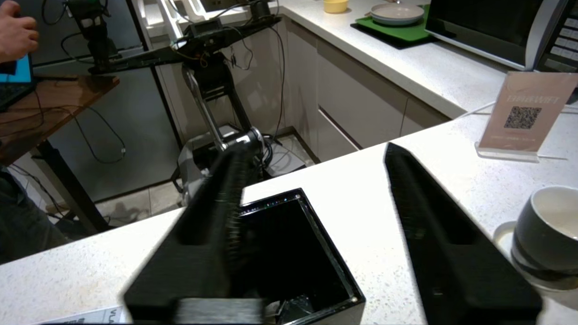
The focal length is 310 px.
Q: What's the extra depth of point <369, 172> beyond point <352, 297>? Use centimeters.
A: Roughly 31.7 centimeters.
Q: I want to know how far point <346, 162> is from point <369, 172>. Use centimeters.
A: About 4.9 centimeters apart.
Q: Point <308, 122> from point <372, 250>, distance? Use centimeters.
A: Around 130.4 centimeters, point to point.
